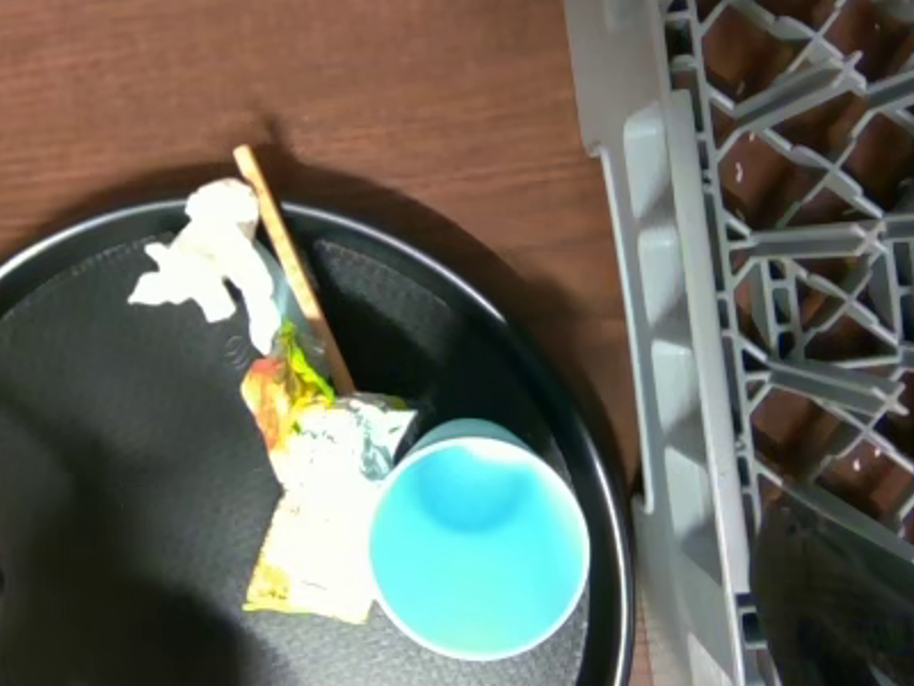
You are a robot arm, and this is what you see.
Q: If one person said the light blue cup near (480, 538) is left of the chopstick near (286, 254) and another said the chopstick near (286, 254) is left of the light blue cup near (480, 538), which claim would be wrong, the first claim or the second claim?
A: the first claim
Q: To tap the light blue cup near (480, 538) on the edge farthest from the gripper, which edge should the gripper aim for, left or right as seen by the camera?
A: right
